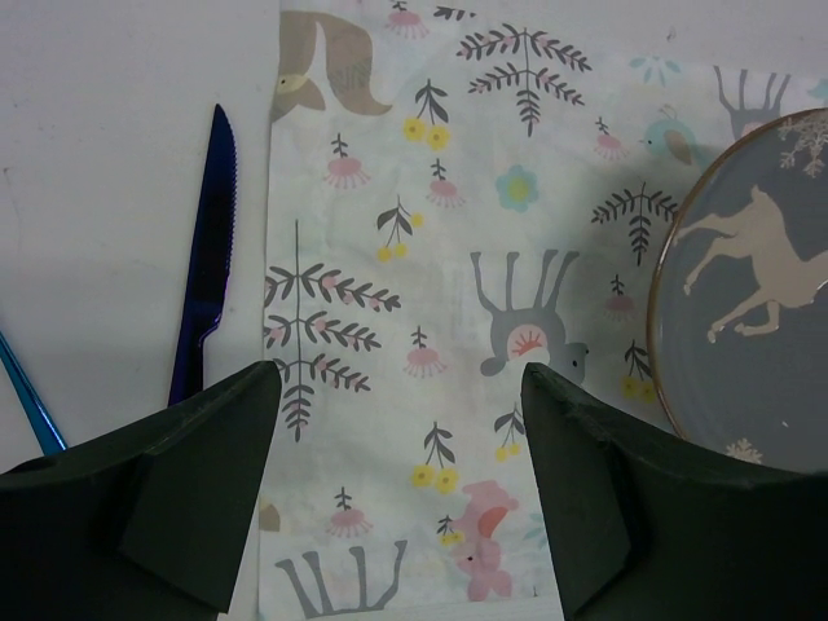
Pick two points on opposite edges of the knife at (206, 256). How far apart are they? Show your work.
Actual span ≈ 2.0 cm
Edge pixels: (190, 254), (230, 260)
Apparent span = √((230 - 190)² + (260 - 254)²) = 40 px
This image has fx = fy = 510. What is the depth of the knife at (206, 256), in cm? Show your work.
Depth = focal length · actual span / apparent span = 510 · 2.0 / 40 = 25.5 cm
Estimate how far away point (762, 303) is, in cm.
26.9
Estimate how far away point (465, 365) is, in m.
0.292
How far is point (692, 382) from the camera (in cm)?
26.1
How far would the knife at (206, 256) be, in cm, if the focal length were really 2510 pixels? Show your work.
Depth = focal length · actual span / apparent span = 2510 · 2.0 / 40 = 125.5 cm
